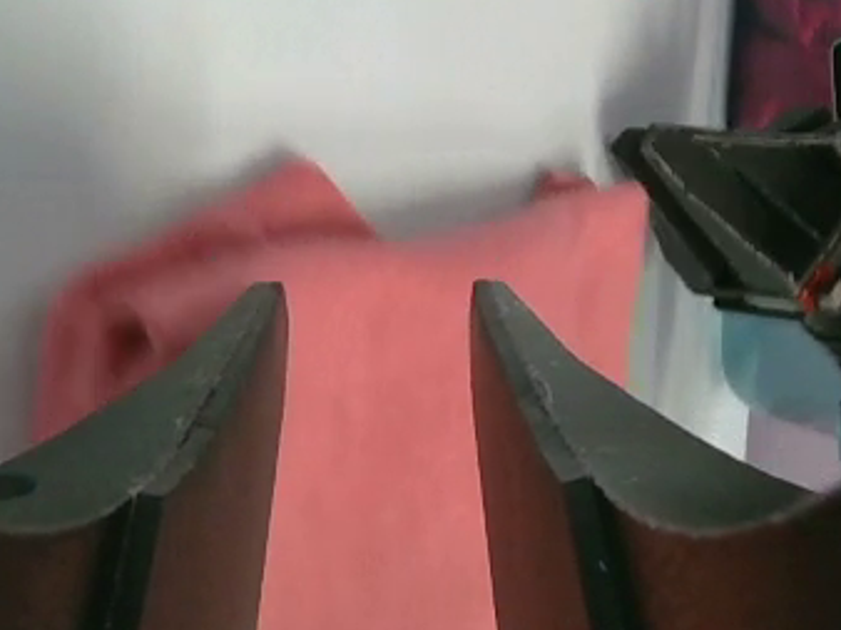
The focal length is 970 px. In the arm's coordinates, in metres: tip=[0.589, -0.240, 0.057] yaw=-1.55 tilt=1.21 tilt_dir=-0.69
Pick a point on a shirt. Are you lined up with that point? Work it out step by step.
Shirt: pixel (364, 559)
Where the gripper would land if lowered vertically: (191, 273)
Gap right in the picture ≈ 0.044 m
Gap up in the picture ≈ -0.069 m
Picture right, in the arm's axes = (cos(yaw), sin(yaw)) = (cos(-1.55), sin(-1.55)) = (0.021, -1.000)
Picture up, in the arm's axes = (-sin(yaw), cos(yaw)) = (1.000, 0.021)
Move = gap right * picture right + gap up * picture up = 0.044 * (0.021, -1.000) + (-0.069) * (1.000, 0.021) = (-0.068, -0.045) m
Goal = tip + move = (0.589, -0.240) + (-0.068, -0.045) = (0.521, -0.285) m
Distance to move = sqrt((-0.068)^2 + (-0.045)^2) = 0.082 m
Lined up (within 0.02 m)? 0.082 >= 0.02, so no
